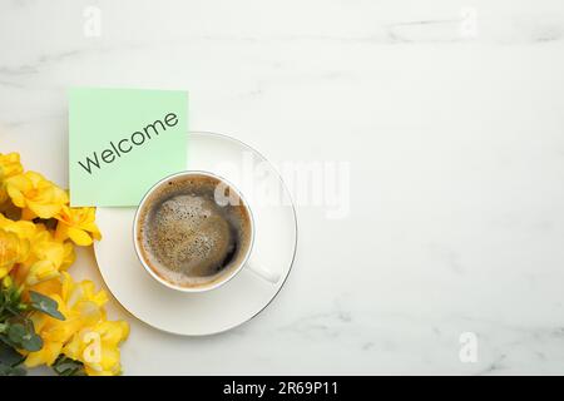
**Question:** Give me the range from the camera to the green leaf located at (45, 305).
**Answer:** 60.2 centimeters

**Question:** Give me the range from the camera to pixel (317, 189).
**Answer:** 68.6 centimeters

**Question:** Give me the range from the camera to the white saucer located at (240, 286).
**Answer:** 65.8 centimeters

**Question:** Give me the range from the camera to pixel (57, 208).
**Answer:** 62.1 centimeters

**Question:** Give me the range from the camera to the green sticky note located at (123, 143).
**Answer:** 65.0 centimeters

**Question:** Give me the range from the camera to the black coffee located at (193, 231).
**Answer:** 64.4 centimeters

